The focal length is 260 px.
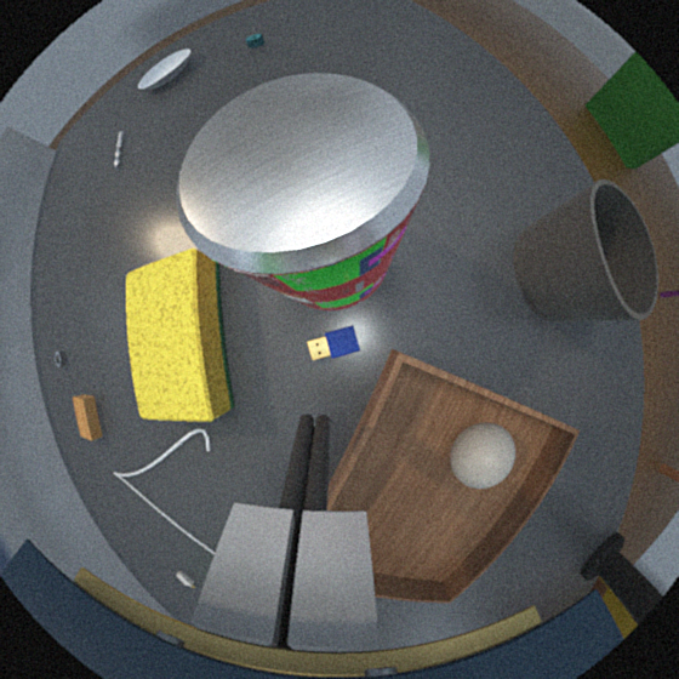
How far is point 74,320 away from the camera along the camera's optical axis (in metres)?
0.185

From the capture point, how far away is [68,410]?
19.1cm

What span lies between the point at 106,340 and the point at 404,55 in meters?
0.432

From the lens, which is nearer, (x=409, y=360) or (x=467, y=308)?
(x=409, y=360)

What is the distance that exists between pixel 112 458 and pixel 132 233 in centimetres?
24.1

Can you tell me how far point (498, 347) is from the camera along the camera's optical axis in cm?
15.4

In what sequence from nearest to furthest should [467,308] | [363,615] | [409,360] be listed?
[363,615] → [409,360] → [467,308]

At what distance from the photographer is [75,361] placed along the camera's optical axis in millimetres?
186

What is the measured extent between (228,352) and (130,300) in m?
0.085

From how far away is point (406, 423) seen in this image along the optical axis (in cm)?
15.7

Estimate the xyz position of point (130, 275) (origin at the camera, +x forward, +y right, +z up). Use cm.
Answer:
(13.8, -15.1, 4.6)

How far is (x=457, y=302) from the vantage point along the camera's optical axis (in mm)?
155

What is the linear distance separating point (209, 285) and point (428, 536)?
0.251 m

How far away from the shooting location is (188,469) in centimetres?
17.5

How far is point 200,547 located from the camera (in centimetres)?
17.9

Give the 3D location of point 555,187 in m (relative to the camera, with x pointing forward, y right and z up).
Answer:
(0.143, 0.194, 0.137)

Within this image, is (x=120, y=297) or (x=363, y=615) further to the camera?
(x=120, y=297)
